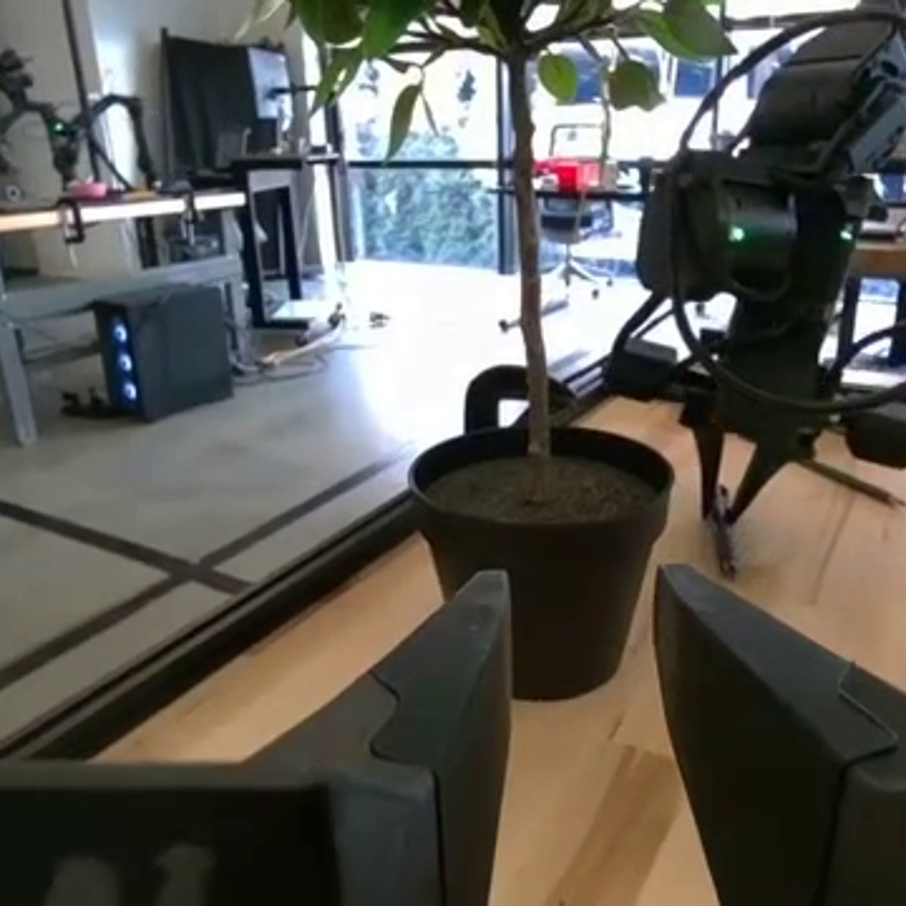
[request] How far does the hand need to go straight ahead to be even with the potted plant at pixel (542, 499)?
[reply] approximately 25.6 cm
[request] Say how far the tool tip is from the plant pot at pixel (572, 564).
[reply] approximately 22.6 cm
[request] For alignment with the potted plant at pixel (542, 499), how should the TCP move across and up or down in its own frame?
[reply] right: 0.7 cm and down: 9.1 cm
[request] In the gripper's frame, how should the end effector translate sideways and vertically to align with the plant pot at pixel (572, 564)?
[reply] right: 1.7 cm and down: 9.8 cm
